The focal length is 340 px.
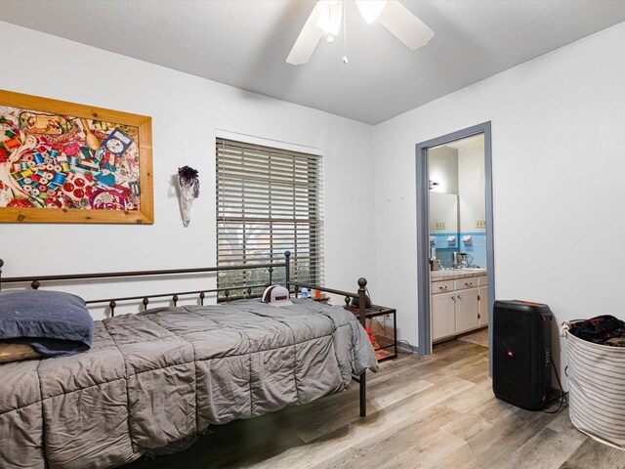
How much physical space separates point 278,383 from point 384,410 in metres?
0.94

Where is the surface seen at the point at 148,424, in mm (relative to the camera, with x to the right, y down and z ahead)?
(-636, 739, 1321)

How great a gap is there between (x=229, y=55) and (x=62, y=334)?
1991 millimetres

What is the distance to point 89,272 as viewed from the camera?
2230mm

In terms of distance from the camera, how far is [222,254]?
9.30 feet

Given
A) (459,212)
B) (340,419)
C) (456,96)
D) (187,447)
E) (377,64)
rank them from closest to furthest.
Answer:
(187,447)
(340,419)
(377,64)
(456,96)
(459,212)

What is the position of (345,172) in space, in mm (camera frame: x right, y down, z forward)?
(347, -657, 3602)

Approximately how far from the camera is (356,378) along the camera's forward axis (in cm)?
220

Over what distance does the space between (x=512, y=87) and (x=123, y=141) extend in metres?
2.92

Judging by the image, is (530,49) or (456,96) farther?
(456,96)

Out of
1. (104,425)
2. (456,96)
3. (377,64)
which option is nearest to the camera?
(104,425)

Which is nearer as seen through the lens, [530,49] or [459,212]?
[530,49]

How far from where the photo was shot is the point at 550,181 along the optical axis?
2420 millimetres

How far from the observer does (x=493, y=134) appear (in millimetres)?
2773

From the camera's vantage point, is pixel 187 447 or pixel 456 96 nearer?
pixel 187 447

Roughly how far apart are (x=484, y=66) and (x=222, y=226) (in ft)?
7.94

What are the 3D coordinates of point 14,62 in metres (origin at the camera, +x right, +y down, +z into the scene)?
(-1.78, -1.03, 2.03)

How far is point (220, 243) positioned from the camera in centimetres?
283

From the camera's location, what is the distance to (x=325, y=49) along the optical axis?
91.0 inches

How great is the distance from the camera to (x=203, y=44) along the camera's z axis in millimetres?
2252

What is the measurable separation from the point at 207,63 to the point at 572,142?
2.62 m

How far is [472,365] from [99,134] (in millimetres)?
3484

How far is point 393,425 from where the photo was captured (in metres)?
2.04
